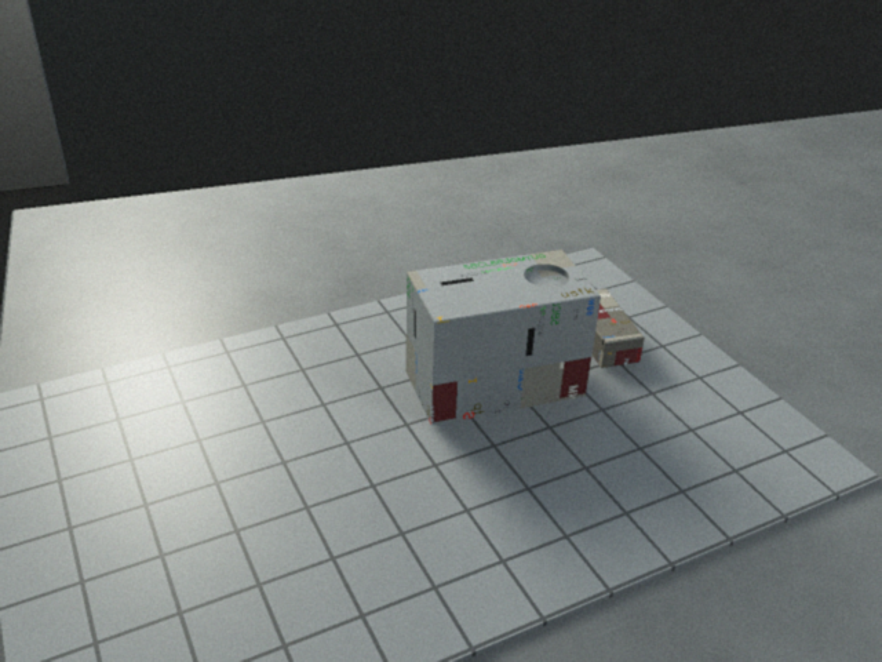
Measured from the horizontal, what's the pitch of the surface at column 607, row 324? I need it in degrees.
0

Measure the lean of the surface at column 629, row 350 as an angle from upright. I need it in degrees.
0

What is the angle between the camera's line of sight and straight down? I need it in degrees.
55

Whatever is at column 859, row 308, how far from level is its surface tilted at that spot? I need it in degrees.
0

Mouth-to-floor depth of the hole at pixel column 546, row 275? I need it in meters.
0.004

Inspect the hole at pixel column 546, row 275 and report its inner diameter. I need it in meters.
0.024

